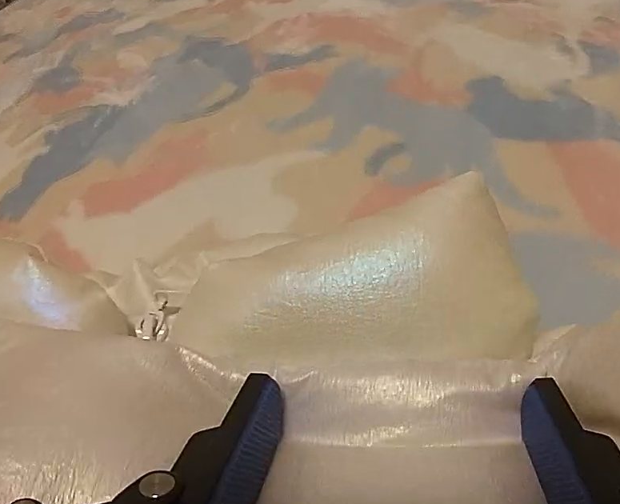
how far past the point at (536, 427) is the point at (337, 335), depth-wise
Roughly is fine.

Approx. 5 cm

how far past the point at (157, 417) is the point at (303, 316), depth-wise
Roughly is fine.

Approx. 2 cm

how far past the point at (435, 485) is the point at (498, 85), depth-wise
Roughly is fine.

Approx. 22 cm

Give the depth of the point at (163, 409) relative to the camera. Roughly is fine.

Approx. 13 cm

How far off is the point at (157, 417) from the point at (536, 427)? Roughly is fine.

Approx. 10 cm

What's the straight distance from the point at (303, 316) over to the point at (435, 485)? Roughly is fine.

Approx. 7 cm

